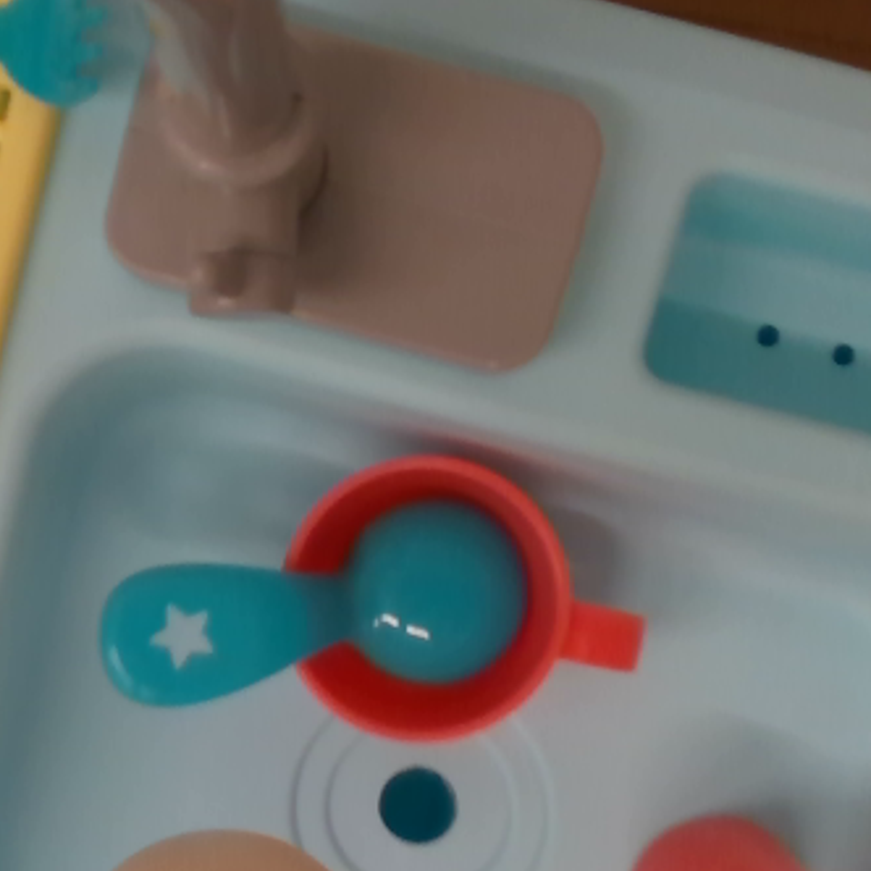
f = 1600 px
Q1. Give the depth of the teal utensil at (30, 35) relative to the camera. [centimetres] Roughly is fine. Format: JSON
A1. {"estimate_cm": 28}

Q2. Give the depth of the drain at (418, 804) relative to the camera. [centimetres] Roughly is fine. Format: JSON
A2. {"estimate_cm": 37}

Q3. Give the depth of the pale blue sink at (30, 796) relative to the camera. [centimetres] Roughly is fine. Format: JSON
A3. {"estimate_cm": 37}

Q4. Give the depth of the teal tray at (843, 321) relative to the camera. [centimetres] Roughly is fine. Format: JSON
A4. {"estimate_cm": 34}

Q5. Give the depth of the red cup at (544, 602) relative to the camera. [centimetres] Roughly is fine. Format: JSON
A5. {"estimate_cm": 33}

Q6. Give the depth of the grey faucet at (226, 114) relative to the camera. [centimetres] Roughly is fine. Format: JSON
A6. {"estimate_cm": 23}

